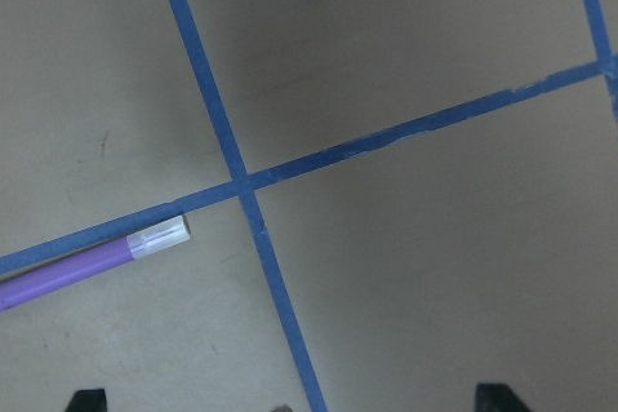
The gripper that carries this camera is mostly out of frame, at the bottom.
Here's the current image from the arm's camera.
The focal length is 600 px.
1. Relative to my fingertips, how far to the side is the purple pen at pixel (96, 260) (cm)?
9.6 left
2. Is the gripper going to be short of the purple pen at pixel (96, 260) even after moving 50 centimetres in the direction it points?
nope
